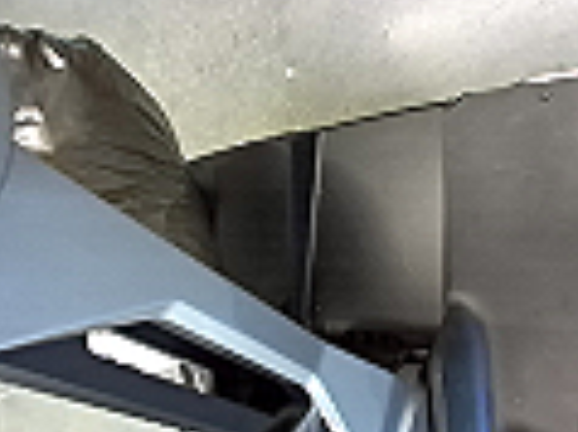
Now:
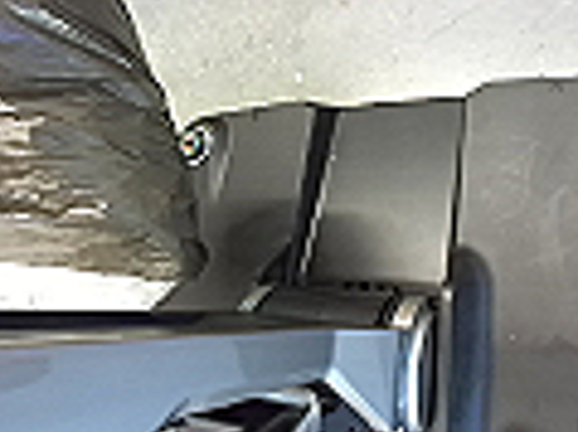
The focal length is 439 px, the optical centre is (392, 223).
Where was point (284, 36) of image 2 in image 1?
[267, 27]
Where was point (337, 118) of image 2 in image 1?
[317, 144]
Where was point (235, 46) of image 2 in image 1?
[224, 45]
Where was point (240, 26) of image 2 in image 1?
[224, 23]
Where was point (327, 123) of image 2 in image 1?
[308, 152]
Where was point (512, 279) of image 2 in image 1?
[511, 336]
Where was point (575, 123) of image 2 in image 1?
[569, 143]
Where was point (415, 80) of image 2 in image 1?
[409, 57]
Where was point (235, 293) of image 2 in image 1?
hidden
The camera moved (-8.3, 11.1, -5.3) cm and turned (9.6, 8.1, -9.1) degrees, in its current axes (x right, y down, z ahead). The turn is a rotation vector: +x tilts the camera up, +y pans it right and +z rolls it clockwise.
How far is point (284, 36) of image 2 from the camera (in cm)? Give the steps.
Same point in image 1: (267, 27)
Lens distortion: small
Corrected for the turn = (267, 27) rotated by (-9.6, -8.1, 9.1) degrees = (234, 82)
Disparity in x = 234 − 284 = -50 px
Pixels from centre = 234 − 392 = -158 px
Depth = (focal length × move right − pixels from centre × move ahead) / disparity = (439 × (-8.3) − (-158) × (-5.3)) / (-50) = (-3643.7 − 837.4) / (-50) = -4481.1 / (-50) = 89.6 cm
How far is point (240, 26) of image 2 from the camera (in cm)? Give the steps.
Same point in image 1: (224, 23)
Lens distortion: small
Corrected for the turn = (224, 23) rotated by (-9.6, -8.1, 9.1) degrees = (191, 69)
Disparity in x = 191 − 240 = -49 px
Pixels from centre = 191 − 392 = -201 px
Depth = (focal length × move right − pixels from centre × move ahead) / disparity = (439 × (-8.3) − (-201) × (-5.3)) / (-49) = (-3643.7 − 1065.3) / (-49) = -4709 / (-49) = 96.1 cm
